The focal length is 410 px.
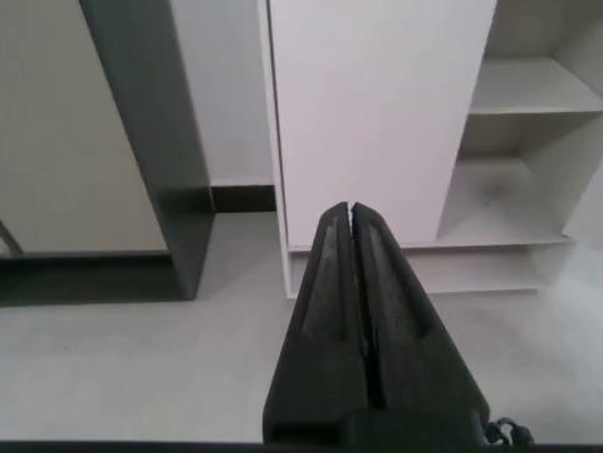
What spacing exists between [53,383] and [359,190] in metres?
0.58

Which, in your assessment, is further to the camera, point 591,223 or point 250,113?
point 250,113

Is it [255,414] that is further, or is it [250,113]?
[250,113]

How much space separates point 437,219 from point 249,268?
15.35 inches

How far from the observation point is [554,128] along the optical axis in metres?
0.72

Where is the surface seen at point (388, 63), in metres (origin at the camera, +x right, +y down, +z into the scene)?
(0.105, -0.194, 0.484)

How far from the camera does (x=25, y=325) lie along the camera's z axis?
758 millimetres

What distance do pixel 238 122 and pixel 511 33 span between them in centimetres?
53.0

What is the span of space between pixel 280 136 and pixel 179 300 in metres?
0.41

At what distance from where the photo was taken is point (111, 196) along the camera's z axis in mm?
609

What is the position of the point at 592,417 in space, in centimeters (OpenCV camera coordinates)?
(45.4, 29.7, 60.7)

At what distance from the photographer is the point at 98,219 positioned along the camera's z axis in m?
0.64

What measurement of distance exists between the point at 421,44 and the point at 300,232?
0.32m

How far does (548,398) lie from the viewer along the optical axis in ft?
2.07

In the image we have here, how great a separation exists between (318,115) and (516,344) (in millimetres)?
532

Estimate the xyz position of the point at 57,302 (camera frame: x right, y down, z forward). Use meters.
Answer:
(-0.458, 0.143, 0.780)

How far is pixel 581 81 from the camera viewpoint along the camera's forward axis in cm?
64.2

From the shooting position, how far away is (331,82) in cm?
49.7

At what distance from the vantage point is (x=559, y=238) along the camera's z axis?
0.67 m

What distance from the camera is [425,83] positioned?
501mm
